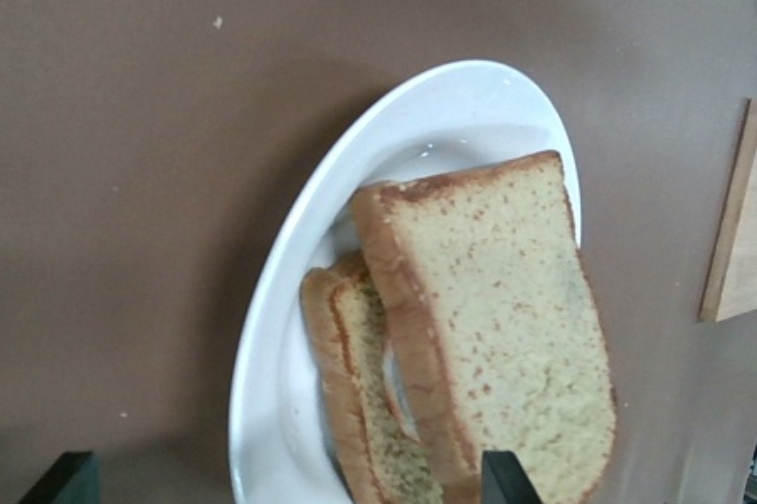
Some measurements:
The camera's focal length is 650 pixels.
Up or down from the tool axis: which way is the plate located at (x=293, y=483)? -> down
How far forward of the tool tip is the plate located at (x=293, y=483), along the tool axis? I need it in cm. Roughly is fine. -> approx. 5 cm
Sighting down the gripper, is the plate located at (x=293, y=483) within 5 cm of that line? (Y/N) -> Y
